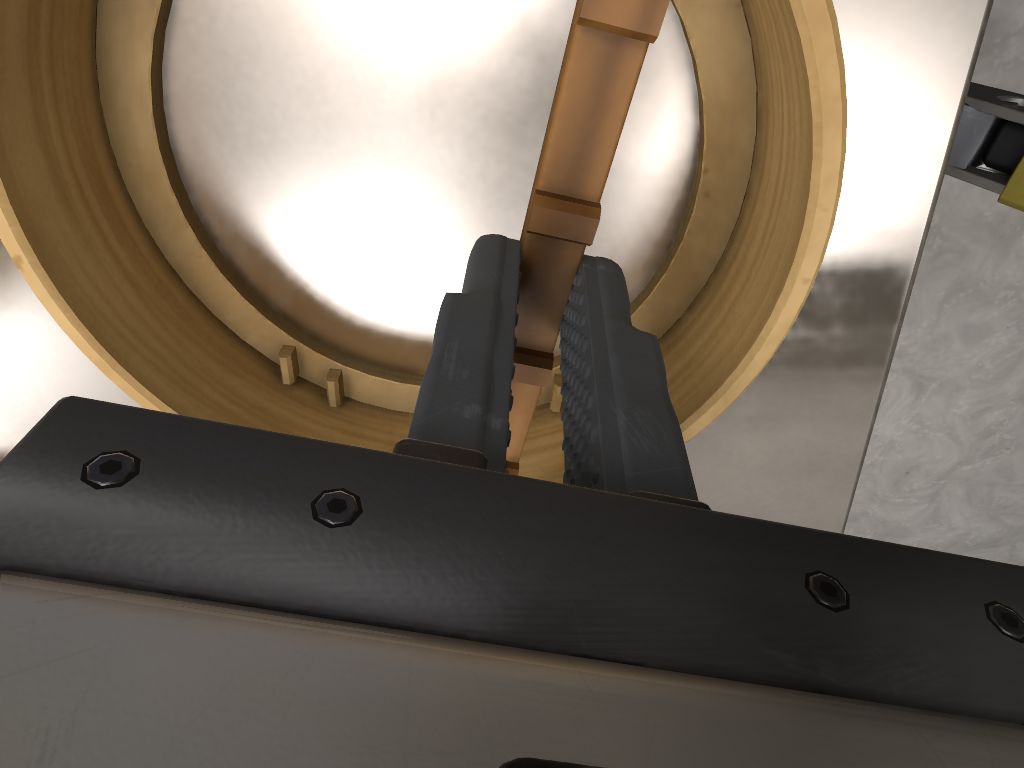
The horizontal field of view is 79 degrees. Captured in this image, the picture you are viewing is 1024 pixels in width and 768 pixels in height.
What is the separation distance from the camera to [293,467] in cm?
6.3

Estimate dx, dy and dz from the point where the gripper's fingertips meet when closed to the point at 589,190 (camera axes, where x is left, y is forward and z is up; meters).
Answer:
(-0.009, -0.020, 0.016)

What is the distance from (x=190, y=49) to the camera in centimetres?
23.1

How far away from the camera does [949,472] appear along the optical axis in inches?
57.59

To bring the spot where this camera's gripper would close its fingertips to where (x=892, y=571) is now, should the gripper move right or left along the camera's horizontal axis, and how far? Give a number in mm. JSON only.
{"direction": "right", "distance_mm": 35}

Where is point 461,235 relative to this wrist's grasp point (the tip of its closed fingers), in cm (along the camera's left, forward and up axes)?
(2.9, 12.2, 4.0)

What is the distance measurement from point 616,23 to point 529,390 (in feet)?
0.284

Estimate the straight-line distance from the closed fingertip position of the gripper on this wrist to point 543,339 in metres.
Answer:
0.014

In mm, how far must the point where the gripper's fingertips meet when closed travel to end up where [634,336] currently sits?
38

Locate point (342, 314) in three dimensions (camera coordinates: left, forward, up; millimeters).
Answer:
(81, 301, 33)

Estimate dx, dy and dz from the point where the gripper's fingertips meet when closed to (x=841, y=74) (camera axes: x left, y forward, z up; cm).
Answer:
(-8.0, 1.5, 5.7)

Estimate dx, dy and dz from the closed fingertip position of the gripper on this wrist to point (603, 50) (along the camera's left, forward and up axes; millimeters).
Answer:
(-10, -36, 37)

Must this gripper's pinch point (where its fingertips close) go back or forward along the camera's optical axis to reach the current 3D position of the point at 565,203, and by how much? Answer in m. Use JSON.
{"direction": "back", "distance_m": 0.021}

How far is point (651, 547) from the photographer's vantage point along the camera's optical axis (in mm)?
64

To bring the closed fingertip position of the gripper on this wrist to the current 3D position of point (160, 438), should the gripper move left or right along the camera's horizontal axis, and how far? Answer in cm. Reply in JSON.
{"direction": "left", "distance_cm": 4.2}

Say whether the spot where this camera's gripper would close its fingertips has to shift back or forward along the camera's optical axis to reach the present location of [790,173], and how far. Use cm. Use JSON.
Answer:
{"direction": "forward", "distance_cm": 5.1}

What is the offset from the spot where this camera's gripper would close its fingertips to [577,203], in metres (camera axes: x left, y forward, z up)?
(-0.007, -0.021, 0.013)

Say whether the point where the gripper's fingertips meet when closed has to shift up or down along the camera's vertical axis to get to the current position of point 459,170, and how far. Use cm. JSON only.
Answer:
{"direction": "up", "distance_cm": 6.3}
